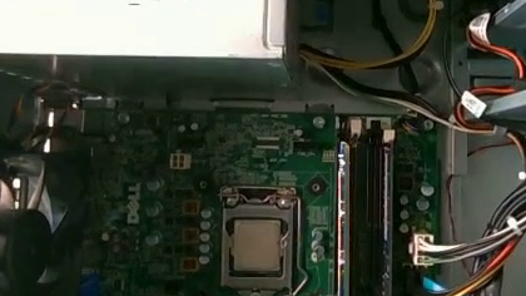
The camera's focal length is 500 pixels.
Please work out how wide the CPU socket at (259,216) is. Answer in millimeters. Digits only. 46
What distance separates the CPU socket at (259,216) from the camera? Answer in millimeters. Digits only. 325
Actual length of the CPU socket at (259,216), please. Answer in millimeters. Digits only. 69
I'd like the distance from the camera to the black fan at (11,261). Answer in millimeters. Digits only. 219
